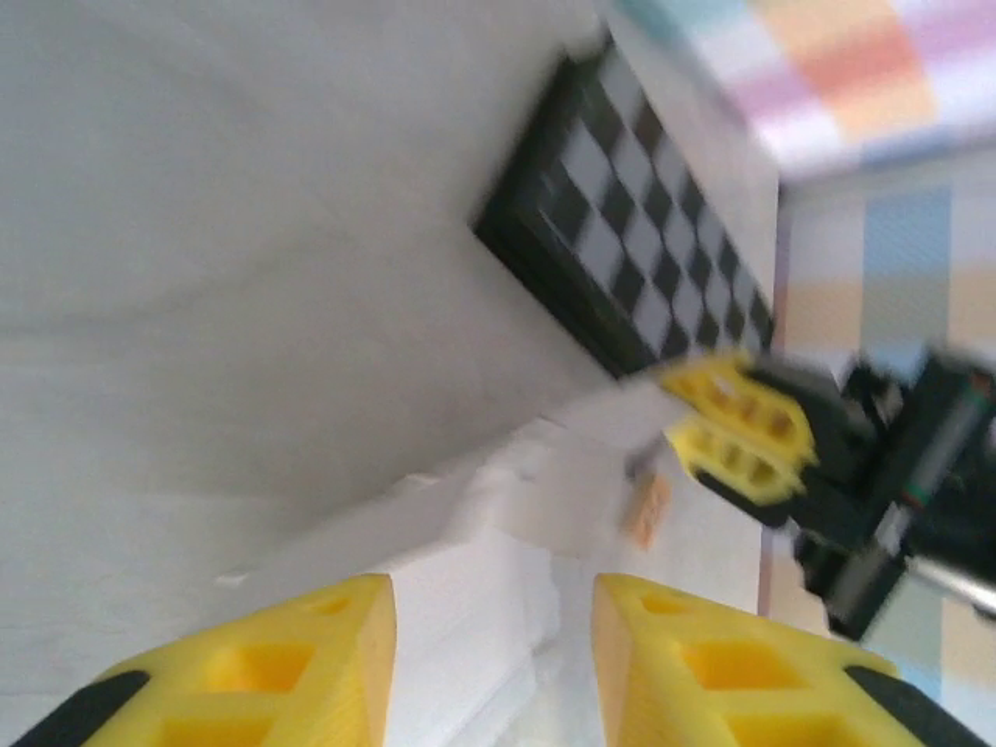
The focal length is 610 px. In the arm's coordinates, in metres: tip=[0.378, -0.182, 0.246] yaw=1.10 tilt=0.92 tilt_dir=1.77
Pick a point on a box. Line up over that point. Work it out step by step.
Box: at (469, 582)
Going straight down, the gripper lands at: (103, 487)
Error right in the image ≈ 0.205 m
Error up in the image ≈ -0.079 m
Image right, in the arm's axes = (cos(yaw), sin(yaw)) = (cos(1.10), sin(1.10)) = (0.454, 0.891)
Image up, in the arm's axes = (-sin(yaw), cos(yaw)) = (-0.891, 0.454)
Move = error right * image right + error up * image up = 0.205 * (0.454, 0.891) + (-0.079) * (-0.891, 0.454) = (0.163, 0.147) m
New position = tip + move = (0.378, -0.182) + (0.163, 0.147) = (0.541, -0.035) m
Length of the move = sqrt(0.163^2 + 0.147^2) = 0.219 m
Lined up before moving (within 0.02 m)? 0.219 >= 0.02, so no
